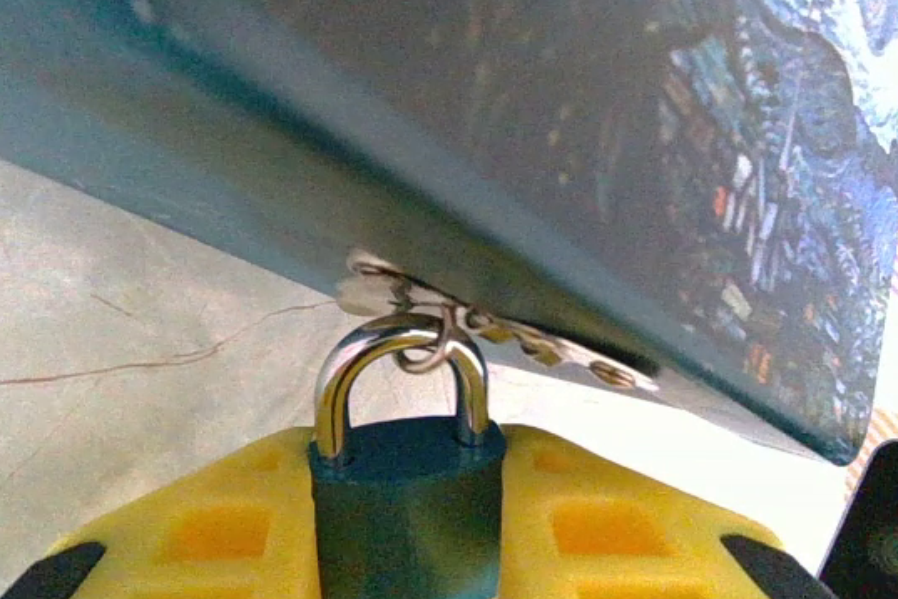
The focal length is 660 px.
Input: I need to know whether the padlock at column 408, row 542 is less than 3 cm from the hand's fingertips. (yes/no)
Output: yes
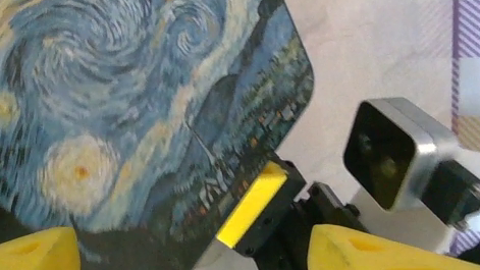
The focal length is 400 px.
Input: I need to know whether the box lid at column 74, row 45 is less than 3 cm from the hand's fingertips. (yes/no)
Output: no
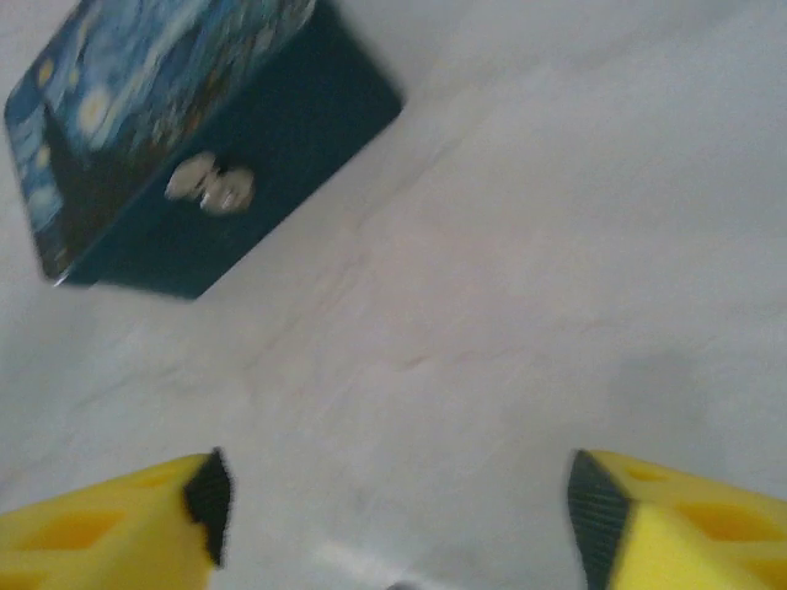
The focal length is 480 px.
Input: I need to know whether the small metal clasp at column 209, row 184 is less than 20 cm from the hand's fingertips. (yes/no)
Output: yes
